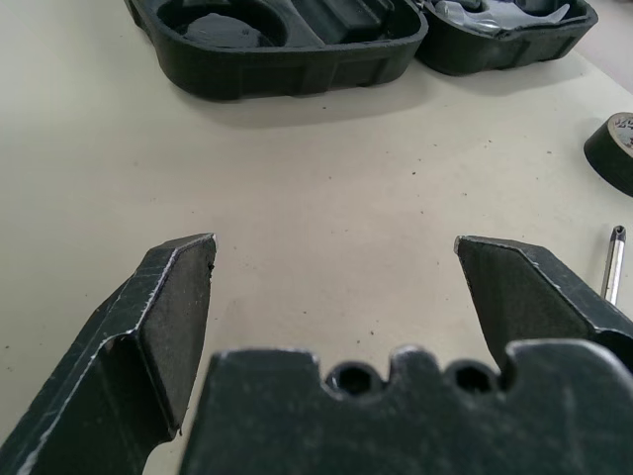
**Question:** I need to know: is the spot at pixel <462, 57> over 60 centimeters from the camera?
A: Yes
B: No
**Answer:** B

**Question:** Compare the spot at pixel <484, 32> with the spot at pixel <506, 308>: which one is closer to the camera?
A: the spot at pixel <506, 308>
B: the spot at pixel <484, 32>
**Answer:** A

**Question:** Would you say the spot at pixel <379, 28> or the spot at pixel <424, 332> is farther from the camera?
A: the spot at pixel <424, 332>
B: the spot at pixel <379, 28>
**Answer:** B

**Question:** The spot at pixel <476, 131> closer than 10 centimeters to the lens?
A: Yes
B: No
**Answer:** B

